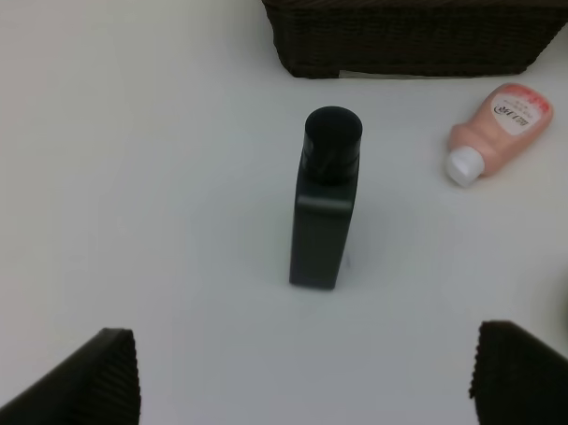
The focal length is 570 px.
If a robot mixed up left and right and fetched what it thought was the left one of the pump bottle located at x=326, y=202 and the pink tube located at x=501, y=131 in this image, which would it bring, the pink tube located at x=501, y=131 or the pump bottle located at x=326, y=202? the pink tube
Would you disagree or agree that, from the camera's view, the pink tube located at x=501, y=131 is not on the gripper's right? disagree
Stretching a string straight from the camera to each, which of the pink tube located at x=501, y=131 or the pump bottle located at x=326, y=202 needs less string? the pump bottle
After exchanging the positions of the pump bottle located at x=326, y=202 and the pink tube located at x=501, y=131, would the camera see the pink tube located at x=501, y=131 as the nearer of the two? yes
